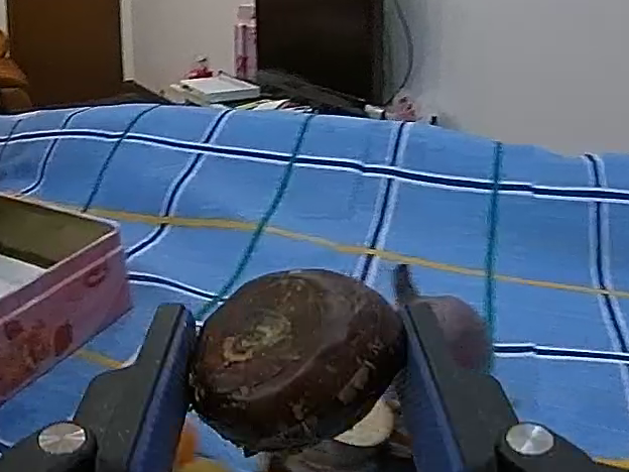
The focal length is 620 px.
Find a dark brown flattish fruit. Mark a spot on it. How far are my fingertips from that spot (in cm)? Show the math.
Where the fingertips would meet: pixel (293, 330), depth ≈ 12.9 cm
Dark brown flattish fruit: pixel (295, 355), depth ≈ 10.2 cm
Forward = object depth - fingertip depth = 10.2 - 12.9 = -2.7 cm
Right of the fingertips ≈ 0.0 cm
Down from the fingertips ≈ -0.3 cm
Total distance = √(forward² + right² + down²) = √((-2.7)² + 0.0² + (-0.3)²) = 2.7 cm
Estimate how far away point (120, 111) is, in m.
0.56
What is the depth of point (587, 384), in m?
0.26
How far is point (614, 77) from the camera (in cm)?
131.7
